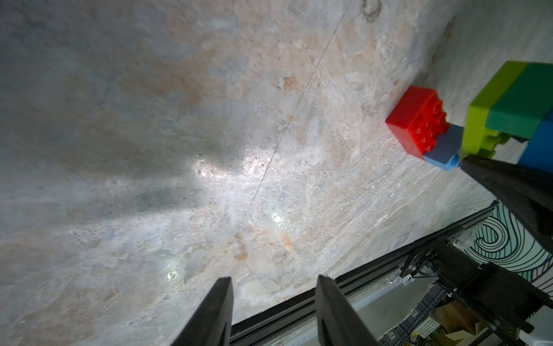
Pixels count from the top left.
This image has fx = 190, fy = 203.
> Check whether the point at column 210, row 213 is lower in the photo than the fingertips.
No.
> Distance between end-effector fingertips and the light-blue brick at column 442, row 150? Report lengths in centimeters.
About 17.0 cm straight-line.
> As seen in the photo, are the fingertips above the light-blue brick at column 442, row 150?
No.
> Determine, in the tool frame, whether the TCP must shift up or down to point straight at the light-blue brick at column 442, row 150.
Move the gripper up.
